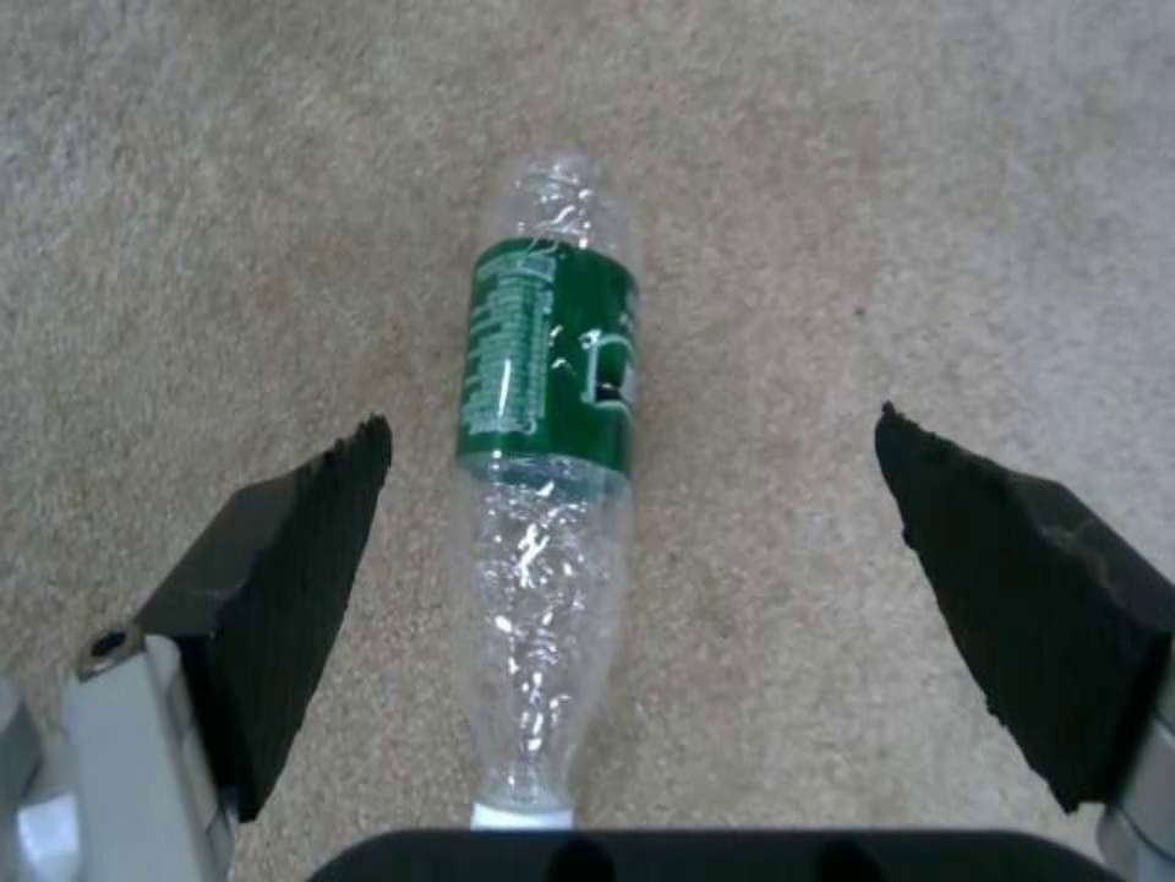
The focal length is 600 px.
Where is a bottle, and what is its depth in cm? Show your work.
Pixel: (546, 490)
Edge pixels: (455, 488), (631, 495)
Size in pixels = √((631 − 455)² + (495 − 488)²) = 176 px
Actual size ≈ 5.7 cm
Depth = focal length × actual size / size in pixels = 600 × 5.7 / 176 = 19.4 cm
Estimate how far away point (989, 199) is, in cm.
29.6
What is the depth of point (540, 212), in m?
0.192
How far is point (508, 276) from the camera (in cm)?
18.7
